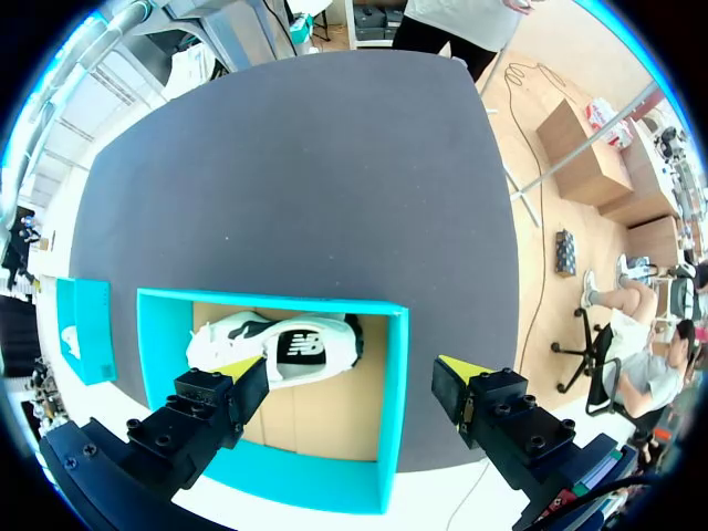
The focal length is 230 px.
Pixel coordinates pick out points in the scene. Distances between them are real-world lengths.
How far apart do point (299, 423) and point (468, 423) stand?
358 mm

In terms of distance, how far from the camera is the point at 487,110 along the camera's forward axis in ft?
3.797

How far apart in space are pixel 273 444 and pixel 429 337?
343 mm

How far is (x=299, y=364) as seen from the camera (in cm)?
29.4

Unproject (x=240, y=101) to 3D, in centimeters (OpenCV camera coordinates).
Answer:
(-27.9, -42.6, 42.3)

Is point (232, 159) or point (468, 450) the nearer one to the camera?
point (468, 450)

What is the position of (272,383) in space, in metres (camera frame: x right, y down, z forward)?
(-0.095, 0.135, 0.247)

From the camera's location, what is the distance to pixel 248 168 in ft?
1.291

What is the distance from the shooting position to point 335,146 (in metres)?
0.384

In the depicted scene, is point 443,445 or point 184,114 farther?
point 184,114

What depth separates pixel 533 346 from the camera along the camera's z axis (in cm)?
100.0

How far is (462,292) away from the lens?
343mm

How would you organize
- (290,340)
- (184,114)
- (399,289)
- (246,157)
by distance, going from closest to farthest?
(290,340), (399,289), (246,157), (184,114)

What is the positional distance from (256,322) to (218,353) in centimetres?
7.4

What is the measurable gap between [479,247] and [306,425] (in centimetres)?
41.9

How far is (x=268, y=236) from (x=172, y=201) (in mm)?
293

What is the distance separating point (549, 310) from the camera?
101.5 cm

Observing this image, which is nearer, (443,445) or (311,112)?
(443,445)

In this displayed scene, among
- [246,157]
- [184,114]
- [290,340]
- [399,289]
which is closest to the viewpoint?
[290,340]

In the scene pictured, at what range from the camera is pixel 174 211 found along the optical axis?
400 mm

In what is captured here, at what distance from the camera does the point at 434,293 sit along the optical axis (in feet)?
1.137

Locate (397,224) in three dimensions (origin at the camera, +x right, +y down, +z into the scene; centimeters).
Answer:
(7.2, -7.4, 36.2)

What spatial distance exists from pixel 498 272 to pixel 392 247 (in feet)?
0.626
